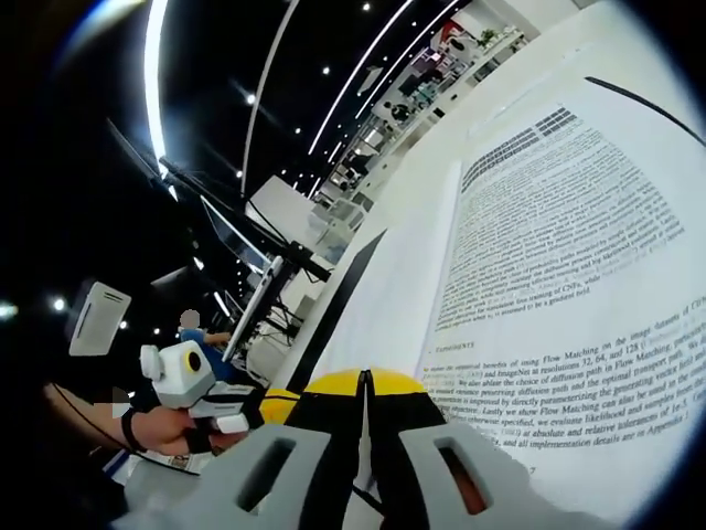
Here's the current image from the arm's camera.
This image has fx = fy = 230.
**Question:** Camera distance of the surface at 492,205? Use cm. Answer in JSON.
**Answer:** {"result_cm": 13.8}

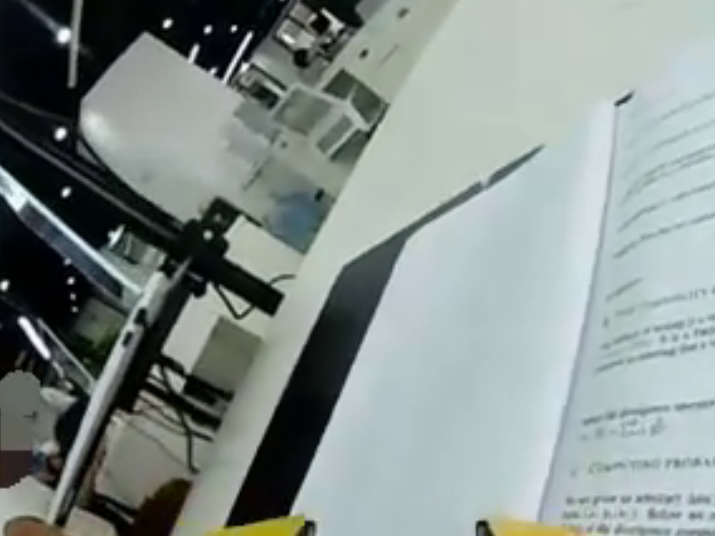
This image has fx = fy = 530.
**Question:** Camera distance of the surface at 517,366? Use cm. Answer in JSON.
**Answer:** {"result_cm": 17.9}

